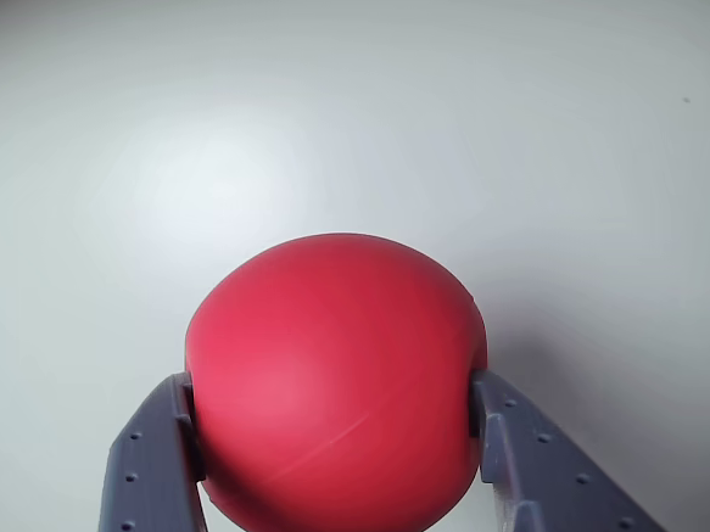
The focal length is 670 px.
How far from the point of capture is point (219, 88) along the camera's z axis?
256 millimetres

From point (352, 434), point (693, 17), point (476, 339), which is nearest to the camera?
point (352, 434)

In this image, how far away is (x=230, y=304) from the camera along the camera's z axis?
0.122 m

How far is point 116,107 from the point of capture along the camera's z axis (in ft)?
0.853

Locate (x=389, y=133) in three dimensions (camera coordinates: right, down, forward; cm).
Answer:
(1.2, -5.0, 24.9)

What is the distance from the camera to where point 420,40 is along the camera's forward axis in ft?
0.809

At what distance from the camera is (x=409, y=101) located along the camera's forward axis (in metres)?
0.248

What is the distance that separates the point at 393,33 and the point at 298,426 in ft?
0.602

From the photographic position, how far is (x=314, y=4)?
251mm

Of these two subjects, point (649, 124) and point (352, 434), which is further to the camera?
point (649, 124)

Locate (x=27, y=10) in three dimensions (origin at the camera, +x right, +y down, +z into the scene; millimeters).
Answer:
(-167, -125, 265)

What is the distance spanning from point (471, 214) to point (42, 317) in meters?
0.189

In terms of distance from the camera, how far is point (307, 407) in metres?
0.109

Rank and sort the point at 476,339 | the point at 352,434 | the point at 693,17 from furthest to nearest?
the point at 693,17 > the point at 476,339 > the point at 352,434

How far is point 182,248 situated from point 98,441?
0.094 metres

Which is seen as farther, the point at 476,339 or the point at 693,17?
the point at 693,17

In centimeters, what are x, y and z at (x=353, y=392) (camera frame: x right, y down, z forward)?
(0.0, 2.1, 11.0)

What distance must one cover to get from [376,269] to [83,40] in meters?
0.216

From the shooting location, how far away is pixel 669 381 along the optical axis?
23.8cm

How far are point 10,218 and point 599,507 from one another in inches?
10.69

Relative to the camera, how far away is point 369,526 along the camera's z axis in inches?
4.46

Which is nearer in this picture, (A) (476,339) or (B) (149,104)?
(A) (476,339)

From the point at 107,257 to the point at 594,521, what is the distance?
229 millimetres
